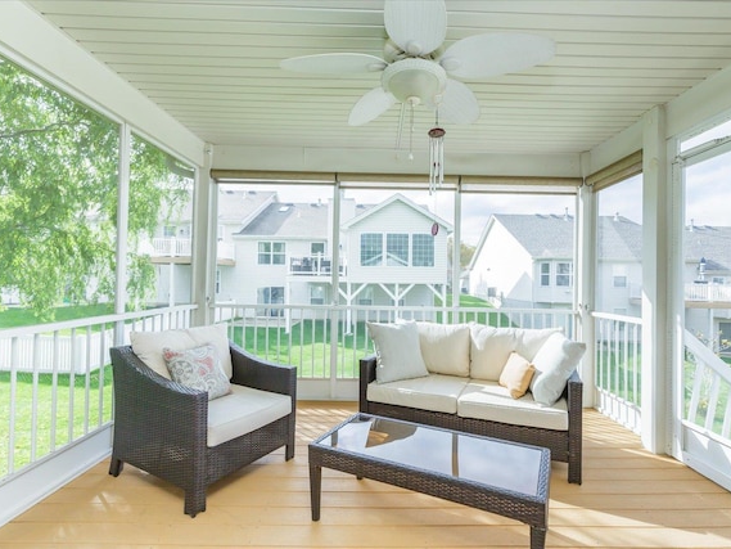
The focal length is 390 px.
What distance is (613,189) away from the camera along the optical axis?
3.53m

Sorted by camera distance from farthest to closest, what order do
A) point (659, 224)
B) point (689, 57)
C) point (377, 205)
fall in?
point (377, 205) > point (659, 224) > point (689, 57)

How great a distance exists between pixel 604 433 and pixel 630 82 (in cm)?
264

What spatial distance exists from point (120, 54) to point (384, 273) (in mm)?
2639

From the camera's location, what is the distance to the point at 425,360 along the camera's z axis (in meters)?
3.18

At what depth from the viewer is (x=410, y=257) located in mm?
3990

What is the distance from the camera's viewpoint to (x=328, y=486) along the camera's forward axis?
7.56ft

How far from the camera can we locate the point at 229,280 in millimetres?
4064

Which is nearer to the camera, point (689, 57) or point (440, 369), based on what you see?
point (689, 57)

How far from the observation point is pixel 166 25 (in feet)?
6.94

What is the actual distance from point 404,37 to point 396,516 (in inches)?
89.0

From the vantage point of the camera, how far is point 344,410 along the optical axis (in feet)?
12.0

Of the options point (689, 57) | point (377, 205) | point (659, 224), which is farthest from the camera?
point (377, 205)

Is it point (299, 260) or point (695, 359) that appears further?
point (299, 260)

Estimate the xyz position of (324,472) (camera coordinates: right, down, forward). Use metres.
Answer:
(-0.25, 1.24, 2.48)

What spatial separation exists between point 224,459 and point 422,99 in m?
2.15

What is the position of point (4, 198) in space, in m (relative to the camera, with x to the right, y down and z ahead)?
(-1.79, -0.38, 2.05)

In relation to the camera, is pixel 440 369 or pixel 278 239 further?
pixel 278 239

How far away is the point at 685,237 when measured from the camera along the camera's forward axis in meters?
2.65

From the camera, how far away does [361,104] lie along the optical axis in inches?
84.8

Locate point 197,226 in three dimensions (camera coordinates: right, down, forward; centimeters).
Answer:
(-165, -47, 395)

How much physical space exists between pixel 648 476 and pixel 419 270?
2.40 metres

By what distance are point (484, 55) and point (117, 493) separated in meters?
2.93
